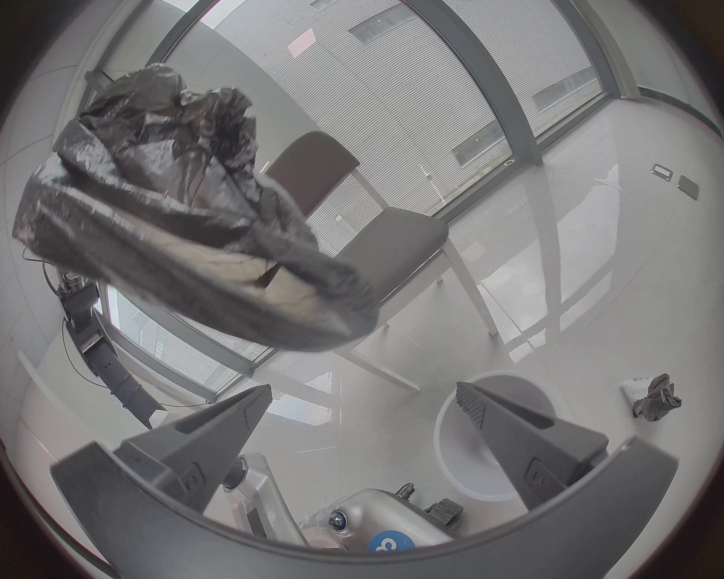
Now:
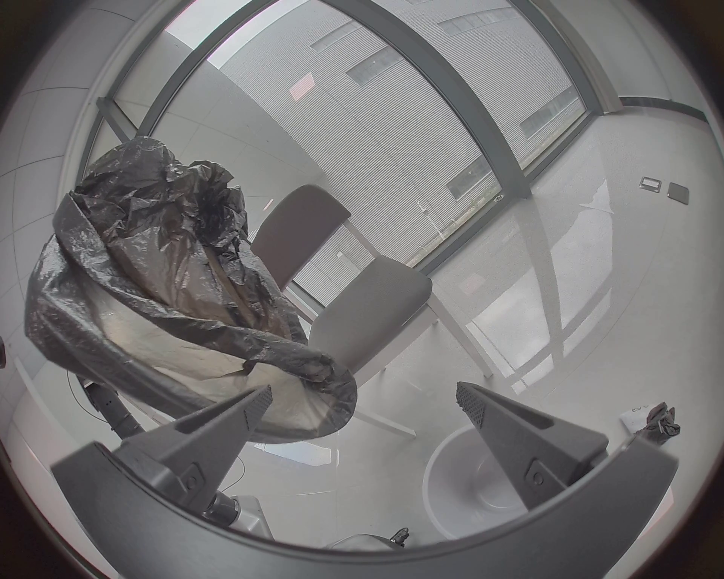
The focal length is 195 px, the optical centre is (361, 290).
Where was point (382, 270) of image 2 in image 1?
[393, 219]
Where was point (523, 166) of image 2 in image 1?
[536, 134]
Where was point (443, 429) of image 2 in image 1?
[447, 385]
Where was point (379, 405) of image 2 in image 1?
[383, 356]
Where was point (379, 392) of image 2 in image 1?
[383, 348]
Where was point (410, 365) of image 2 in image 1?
[414, 322]
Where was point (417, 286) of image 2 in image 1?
[432, 231]
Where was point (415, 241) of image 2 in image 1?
[421, 200]
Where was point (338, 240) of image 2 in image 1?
[342, 196]
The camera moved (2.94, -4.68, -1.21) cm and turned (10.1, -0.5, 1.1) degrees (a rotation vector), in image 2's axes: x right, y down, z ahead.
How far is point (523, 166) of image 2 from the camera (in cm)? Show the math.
In image 1: (536, 134)
Lens distortion: too large to triangulate
Estimated depth ≈ 93.1 cm
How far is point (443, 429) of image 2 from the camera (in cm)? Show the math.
In image 1: (447, 385)
Lens distortion: too large to triangulate
Estimated depth ≈ 51.8 cm
